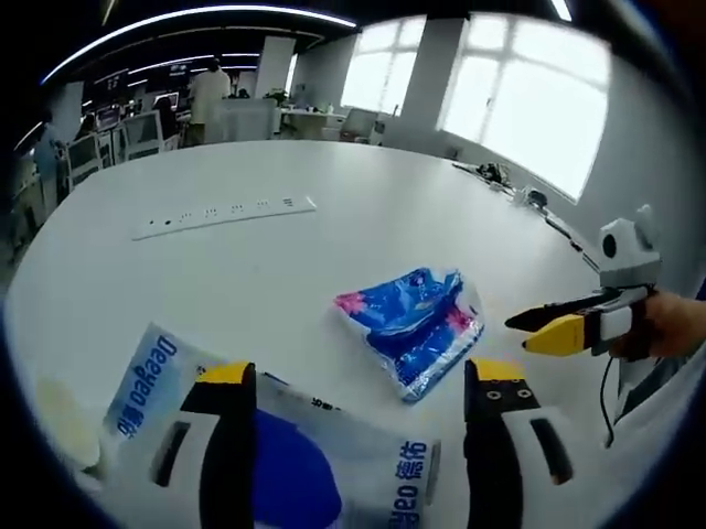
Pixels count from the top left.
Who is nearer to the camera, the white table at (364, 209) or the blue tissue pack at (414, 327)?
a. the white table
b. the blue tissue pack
b.
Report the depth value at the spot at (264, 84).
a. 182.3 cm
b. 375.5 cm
b.
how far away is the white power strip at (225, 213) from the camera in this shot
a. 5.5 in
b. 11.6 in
b.
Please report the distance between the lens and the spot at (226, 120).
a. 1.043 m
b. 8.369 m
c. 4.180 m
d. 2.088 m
a.
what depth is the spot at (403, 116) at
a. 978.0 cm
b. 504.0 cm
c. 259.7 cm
c.
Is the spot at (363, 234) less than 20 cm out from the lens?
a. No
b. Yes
a.
